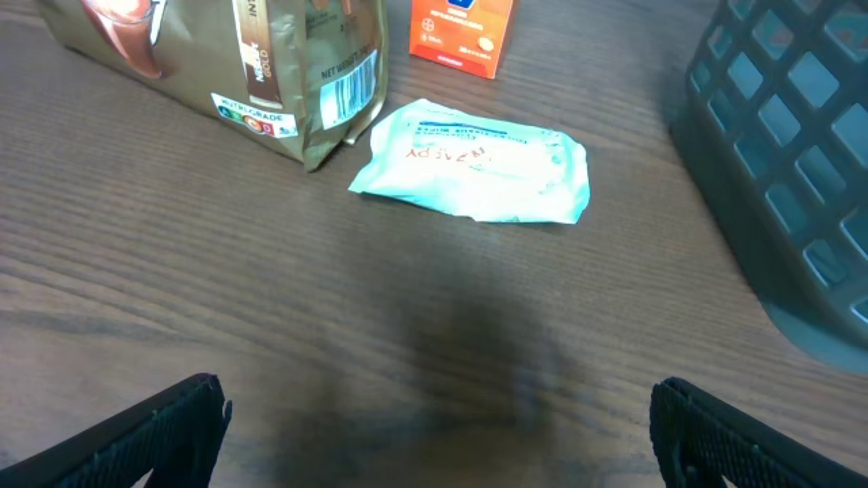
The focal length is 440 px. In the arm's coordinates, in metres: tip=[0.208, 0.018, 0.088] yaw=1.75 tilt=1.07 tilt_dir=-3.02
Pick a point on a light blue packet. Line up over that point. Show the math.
Light blue packet: at (490, 170)
Where the gripper would land: (406, 469)
Offset right in the image: about 0.036 m
Offset up in the image: about 0.141 m
Image right, in the arm's axes = (cos(yaw), sin(yaw)) = (cos(1.75), sin(1.75)) = (-0.178, 0.984)
Image up, in the arm's axes = (-sin(yaw), cos(yaw)) = (-0.984, -0.178)
Move = offset right * image right + offset up * image up = 0.036 * (-0.178, 0.984) + 0.141 * (-0.984, -0.178) = (-0.145, 0.010) m
Goal = tip + move = (0.208, 0.018) + (-0.145, 0.010) = (0.063, 0.028) m
Distance to move = sqrt((-0.145)^2 + 0.010^2) = 0.145 m
Already lined up (within 0.02 m)? 0.145 >= 0.02, so no
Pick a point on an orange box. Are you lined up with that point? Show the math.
Orange box: at (459, 27)
Where the gripper would land: (406, 469)
Offset right in the image: about 0.019 m
Offset up in the image: about 0.269 m
Image right, in the arm's axes = (cos(yaw), sin(yaw)) = (cos(1.75), sin(1.75)) = (-0.178, 0.984)
Image up, in the arm's axes = (-sin(yaw), cos(yaw)) = (-0.984, -0.178)
Move = offset right * image right + offset up * image up = 0.019 * (-0.178, 0.984) + 0.269 * (-0.984, -0.178) = (-0.268, -0.029) m
Goal = tip + move = (0.208, 0.018) + (-0.268, -0.029) = (-0.060, -0.011) m
Distance to move = sqrt((-0.268)^2 + (-0.029)^2) = 0.270 m
Lined up (within 0.02 m)? 0.270 >= 0.02, so no
